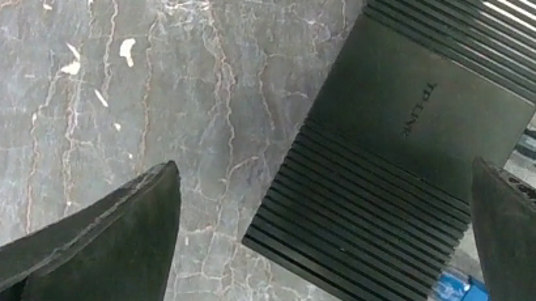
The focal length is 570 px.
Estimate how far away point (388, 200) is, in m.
0.189
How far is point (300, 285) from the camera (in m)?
0.223
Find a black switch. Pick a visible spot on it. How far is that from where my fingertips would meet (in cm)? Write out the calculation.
Where the fingertips would meet: pixel (325, 174), depth: about 14.9 cm
Black switch: pixel (437, 117), depth: about 18.5 cm
Ahead = object depth - fingertip depth = 18.5 - 14.9 = 3.6 cm
Right of the fingertips: about 3.6 cm
Down from the fingertips: about -1.4 cm
Straight-line distance = sqrt(ahead^2 + right^2 + down^2) = sqrt(3.6^2 + 3.6^2 + (-1.4)^2) = 5.3 cm
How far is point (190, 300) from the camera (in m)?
0.229
